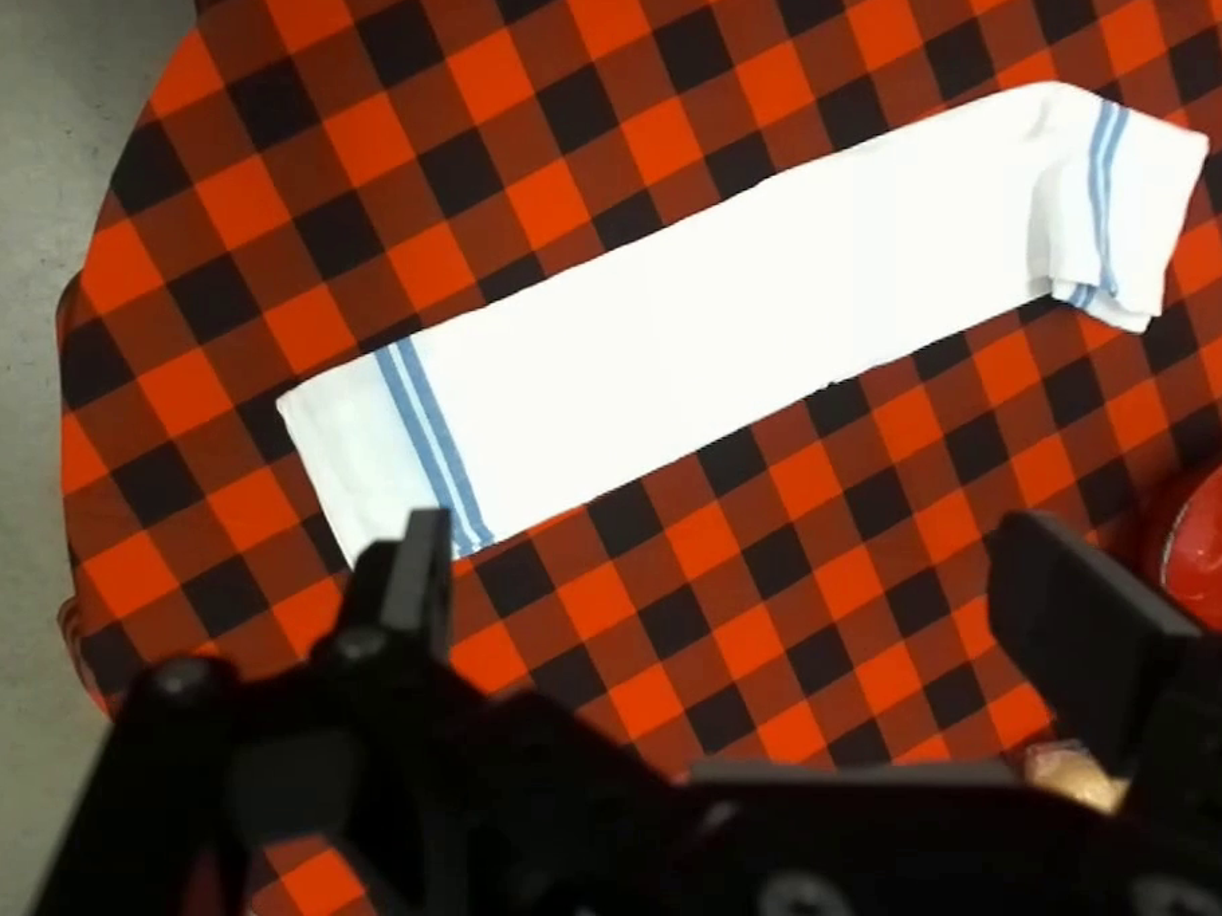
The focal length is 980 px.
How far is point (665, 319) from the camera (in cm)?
61.5
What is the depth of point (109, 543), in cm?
57.9
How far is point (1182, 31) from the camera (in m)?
0.647
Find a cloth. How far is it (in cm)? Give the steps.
Pixel: (719, 313)
Endpoints: (305, 466), (1201, 168)
Apparent size = √((1201 - 305)² + (466 - 168)²) = 944 px
Real size ≈ 62.3 cm
Distance = focal length · real size / apparent size = 980 · 62.3 / 944 = 64.7 cm
